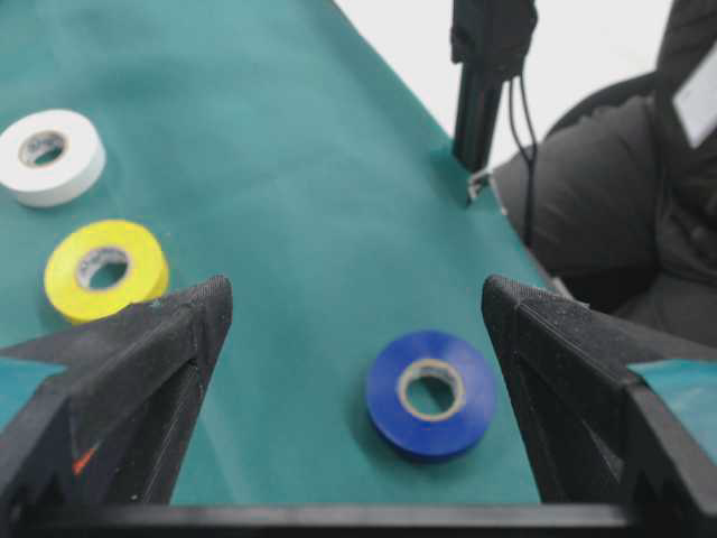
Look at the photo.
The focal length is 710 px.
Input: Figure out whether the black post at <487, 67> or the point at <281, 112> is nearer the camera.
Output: The black post at <487, 67>.
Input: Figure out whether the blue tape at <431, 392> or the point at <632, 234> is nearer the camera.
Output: The blue tape at <431, 392>.
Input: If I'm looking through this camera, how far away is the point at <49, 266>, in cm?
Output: Close to 46.4 cm.
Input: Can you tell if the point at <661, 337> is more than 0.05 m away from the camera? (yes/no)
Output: yes
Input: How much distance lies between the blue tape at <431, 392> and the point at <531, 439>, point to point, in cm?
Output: Around 29.6 cm, point to point.
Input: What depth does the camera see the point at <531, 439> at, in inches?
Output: About 5.3 in.
